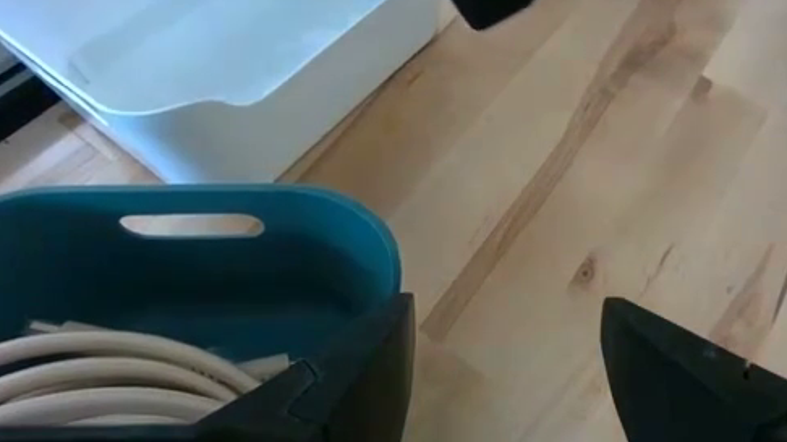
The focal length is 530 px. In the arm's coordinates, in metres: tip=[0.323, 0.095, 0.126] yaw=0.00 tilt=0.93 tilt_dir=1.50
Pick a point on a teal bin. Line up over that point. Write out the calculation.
Teal bin: at (182, 255)
Going straight down, the gripper lands at: (460, 439)
Gap right in the picture ≈ -0.108 m
Gap up in the picture ≈ 0.054 m
Picture right, in the arm's axes = (cos(yaw), sin(yaw)) = (cos(0.00), sin(0.00)) = (1.000, 0.000)
Picture up, in the arm's axes = (-sin(yaw), cos(yaw)) = (0.000, 1.000)
Move = gap right × picture right + gap up × picture up = -0.108 × (1.000, 0.000) + 0.054 × (0.000, 1.000) = (-0.108, 0.054) m
New position = tip + move = (0.323, 0.095) + (-0.108, 0.054) = (0.215, 0.149) m
Length of the move = √((-0.108)² + 0.054²) = 0.121 m
Lined up already (within 0.02 m)? 0.121 ≥ 0.02, so no
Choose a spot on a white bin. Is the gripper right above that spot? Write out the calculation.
White bin: at (216, 28)
Going straight down, the gripper lands at: (460, 439)
Gap right in the picture ≈ -0.144 m
Gap up in the picture ≈ 0.218 m
Picture right, in the arm's axes = (cos(yaw), sin(yaw)) = (cos(0.00), sin(0.00)) = (1.000, 0.000)
Picture up, in the arm's axes = (-sin(yaw), cos(yaw)) = (0.000, 1.000)
Move = gap right × picture right + gap up × picture up = -0.144 × (1.000, 0.000) + 0.218 × (0.000, 1.000) = (-0.144, 0.218) m
New position = tip + move = (0.323, 0.095) + (-0.144, 0.218) = (0.179, 0.313) m
Length of the move = √((-0.144)² + 0.218²) = 0.261 m
Lined up (within 0.02 m)? 0.261 ≥ 0.02, so no
